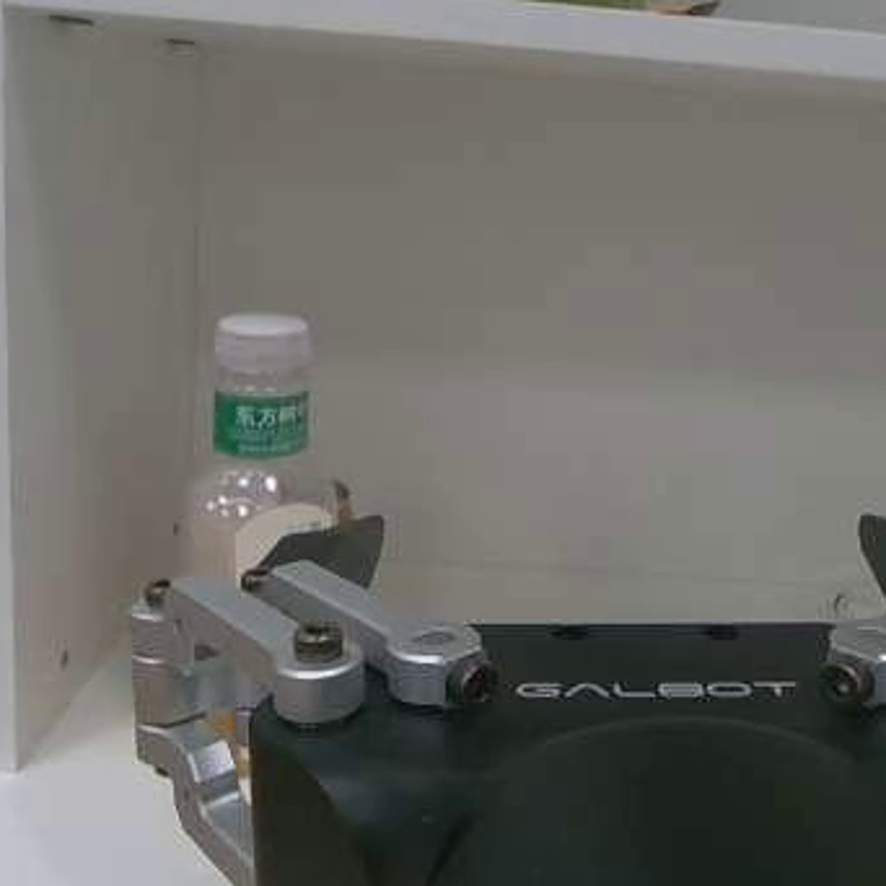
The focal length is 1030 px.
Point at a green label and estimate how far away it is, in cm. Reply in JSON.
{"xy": [252, 423], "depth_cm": 43.9}
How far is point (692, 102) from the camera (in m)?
0.64
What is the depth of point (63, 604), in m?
0.48
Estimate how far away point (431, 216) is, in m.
0.65
